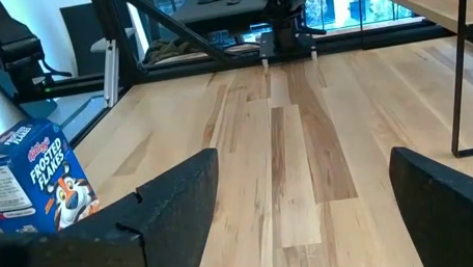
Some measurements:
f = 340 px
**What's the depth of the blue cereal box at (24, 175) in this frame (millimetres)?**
278mm

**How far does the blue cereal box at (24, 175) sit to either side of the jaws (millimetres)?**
221mm to the left

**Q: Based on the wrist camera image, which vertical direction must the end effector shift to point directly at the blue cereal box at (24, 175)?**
down

